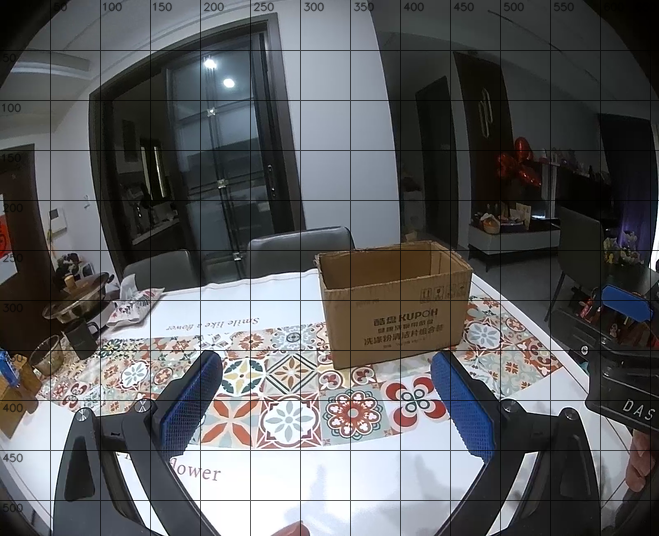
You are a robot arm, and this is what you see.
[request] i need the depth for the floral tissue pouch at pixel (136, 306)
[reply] Roughly 61.0 cm
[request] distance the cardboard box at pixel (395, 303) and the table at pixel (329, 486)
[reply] Roughly 25.9 cm
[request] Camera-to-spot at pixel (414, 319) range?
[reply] Roughly 36.5 cm
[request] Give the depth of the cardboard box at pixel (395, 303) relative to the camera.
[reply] Roughly 34.9 cm
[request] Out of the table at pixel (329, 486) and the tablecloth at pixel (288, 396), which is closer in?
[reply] The table
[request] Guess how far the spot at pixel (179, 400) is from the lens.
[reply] Roughly 7.1 cm
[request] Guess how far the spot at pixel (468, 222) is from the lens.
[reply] Roughly 240.1 cm
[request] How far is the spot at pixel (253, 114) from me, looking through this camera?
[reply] Roughly 129.8 cm
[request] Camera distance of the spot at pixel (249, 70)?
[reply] Roughly 115.2 cm
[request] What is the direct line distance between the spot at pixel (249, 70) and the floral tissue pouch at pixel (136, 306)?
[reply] Roughly 152.5 cm
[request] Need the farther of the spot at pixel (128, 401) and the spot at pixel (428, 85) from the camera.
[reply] The spot at pixel (428, 85)
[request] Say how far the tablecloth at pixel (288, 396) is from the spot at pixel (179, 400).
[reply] Roughly 32.1 cm
